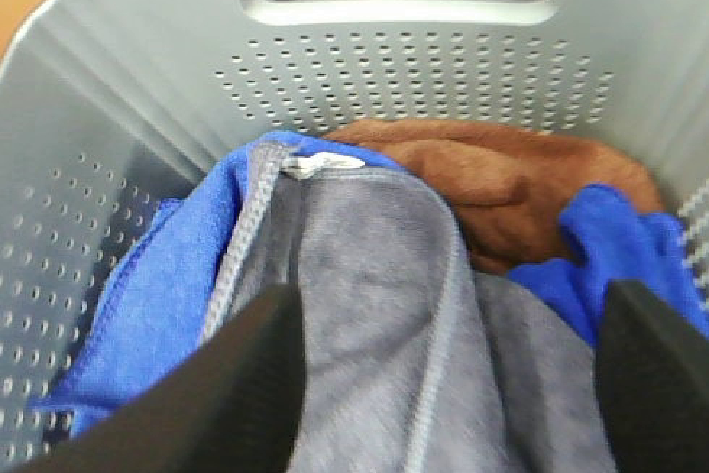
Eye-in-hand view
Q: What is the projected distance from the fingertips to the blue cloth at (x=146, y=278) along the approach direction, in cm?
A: ~13.0 cm
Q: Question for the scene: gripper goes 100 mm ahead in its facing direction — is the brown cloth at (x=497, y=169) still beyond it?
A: Yes
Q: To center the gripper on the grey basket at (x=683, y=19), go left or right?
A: Right
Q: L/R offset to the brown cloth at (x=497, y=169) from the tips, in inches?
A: Right 0.9 in
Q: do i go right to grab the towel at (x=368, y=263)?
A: No
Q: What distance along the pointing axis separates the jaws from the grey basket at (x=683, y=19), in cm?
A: ~12.9 cm
